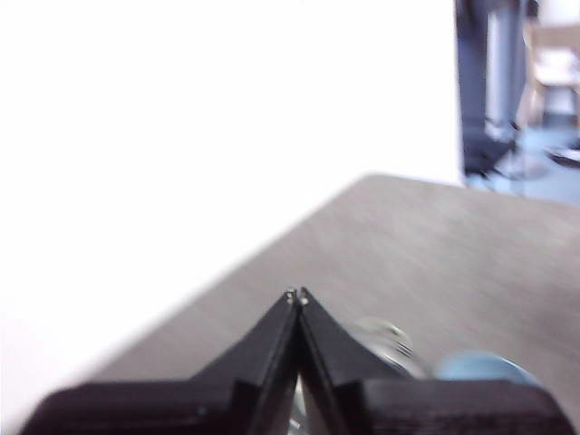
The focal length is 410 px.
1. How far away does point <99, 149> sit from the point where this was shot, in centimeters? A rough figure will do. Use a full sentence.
Point <99, 149> sits 73 cm from the camera.
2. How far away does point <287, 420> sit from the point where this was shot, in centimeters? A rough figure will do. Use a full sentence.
Point <287, 420> sits 12 cm from the camera.
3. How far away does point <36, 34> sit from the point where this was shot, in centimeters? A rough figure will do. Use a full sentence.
Point <36, 34> sits 63 cm from the camera.
